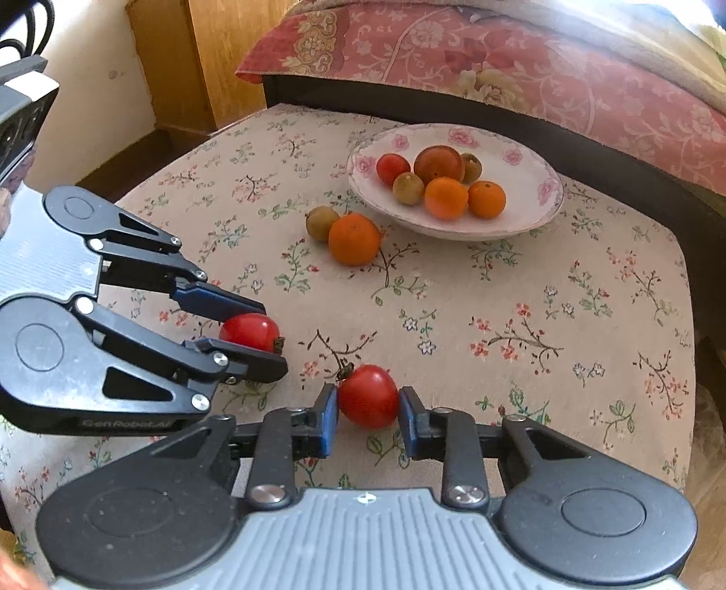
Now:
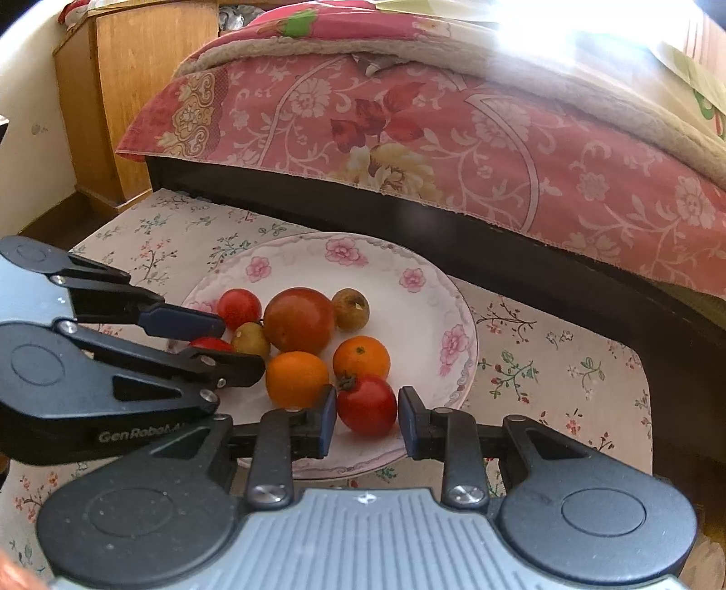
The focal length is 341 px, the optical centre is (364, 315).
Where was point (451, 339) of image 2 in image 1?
[544, 187]
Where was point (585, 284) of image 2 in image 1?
[632, 176]
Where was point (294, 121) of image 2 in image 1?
[413, 50]
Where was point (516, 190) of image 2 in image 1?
[580, 105]
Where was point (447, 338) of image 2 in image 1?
[541, 187]
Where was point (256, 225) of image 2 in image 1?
[380, 125]
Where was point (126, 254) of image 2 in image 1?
[265, 143]
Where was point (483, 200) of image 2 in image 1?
[557, 111]
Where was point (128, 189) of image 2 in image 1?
[220, 119]
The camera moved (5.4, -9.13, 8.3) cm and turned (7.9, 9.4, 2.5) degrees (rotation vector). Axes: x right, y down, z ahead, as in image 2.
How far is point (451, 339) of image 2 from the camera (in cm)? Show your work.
Match in image 1: (544, 187)
Lens distortion: too large to triangulate
Depth ≈ 19.4 cm
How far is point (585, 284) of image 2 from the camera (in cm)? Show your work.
Match in image 1: (632, 176)
Lens distortion: too large to triangulate
Depth ≈ 22.1 cm
